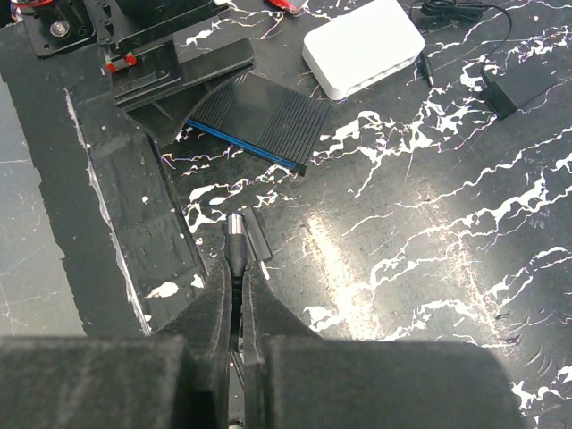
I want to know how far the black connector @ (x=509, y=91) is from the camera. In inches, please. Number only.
14
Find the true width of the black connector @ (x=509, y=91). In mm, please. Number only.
35
